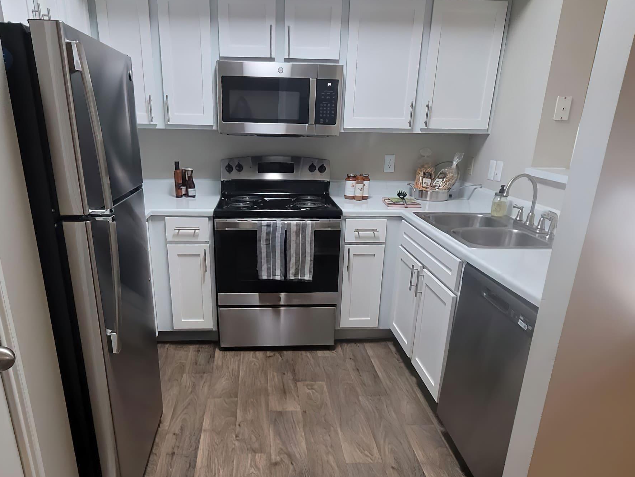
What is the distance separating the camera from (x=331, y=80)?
2.20 meters

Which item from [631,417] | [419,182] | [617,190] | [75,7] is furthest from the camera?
[419,182]

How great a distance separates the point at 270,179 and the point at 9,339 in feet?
6.30

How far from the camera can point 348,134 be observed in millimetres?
2681

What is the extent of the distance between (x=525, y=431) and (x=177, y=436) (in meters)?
1.41

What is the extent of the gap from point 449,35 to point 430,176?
0.85m

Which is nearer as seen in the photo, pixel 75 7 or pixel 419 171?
pixel 75 7

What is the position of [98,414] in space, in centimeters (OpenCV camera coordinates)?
(-67, 54, 112)

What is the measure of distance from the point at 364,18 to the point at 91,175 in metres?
1.88

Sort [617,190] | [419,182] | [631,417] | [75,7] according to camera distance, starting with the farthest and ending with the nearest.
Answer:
[419,182] > [75,7] > [631,417] > [617,190]

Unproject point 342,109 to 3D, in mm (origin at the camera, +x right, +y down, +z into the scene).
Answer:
(146, -790, 2345)

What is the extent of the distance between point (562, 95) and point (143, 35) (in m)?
2.27

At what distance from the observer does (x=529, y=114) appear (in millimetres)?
2154

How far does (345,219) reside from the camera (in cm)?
229

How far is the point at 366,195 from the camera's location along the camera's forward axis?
2.58m

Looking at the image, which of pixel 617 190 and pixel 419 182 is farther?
pixel 419 182

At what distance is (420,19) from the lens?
2.27 m

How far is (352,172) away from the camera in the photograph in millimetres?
2754

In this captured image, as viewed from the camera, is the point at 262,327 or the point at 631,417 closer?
the point at 631,417

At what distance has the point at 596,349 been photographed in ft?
3.42

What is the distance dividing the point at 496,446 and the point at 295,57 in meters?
2.11

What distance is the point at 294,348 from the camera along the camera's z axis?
97.3 inches

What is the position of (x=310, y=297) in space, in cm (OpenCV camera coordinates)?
(-5, 36, 234)
